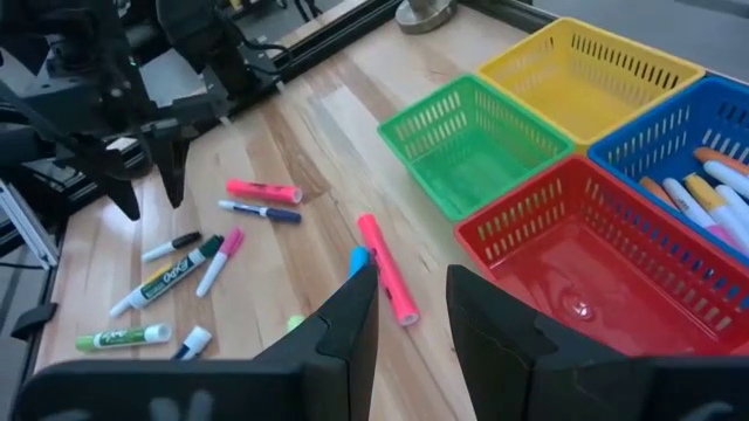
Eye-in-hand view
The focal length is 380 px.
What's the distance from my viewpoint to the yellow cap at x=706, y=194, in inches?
10.8 in

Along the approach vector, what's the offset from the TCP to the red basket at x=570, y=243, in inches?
7.0 in

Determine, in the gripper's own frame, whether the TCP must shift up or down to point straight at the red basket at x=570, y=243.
down

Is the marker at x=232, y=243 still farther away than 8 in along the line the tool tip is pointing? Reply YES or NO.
YES

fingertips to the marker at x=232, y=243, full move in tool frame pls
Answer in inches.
left: 6.8 in, then down: 5.1 in, then forward: 11.6 in

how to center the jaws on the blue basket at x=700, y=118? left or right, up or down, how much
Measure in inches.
right: 9.6 in, then up: 0.8 in

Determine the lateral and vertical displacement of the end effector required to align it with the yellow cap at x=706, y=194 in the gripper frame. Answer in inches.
right: 9.0 in, then down: 1.1 in

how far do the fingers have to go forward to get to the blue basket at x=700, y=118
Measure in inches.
8.1 in

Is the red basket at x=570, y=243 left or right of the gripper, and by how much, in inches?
right: 5.7 in

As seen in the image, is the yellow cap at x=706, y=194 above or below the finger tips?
above

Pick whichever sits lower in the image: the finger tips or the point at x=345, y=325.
the point at x=345, y=325

